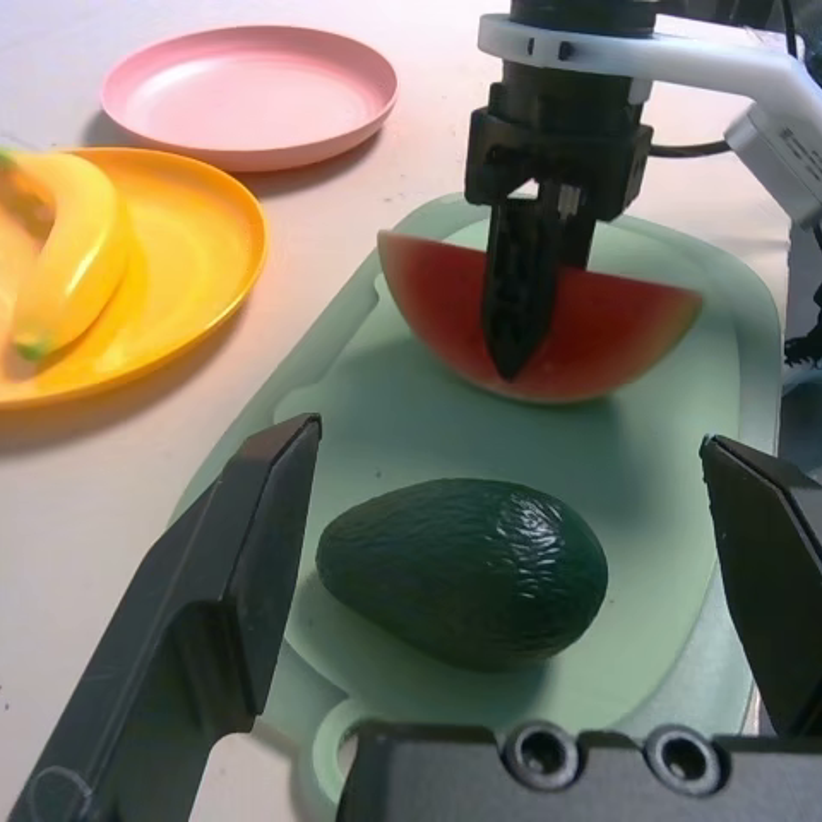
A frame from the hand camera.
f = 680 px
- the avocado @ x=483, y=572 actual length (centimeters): 8.1
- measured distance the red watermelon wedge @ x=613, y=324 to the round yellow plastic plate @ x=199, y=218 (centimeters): 25.2
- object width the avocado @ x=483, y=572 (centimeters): 5.6
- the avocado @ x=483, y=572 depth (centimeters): 18.6
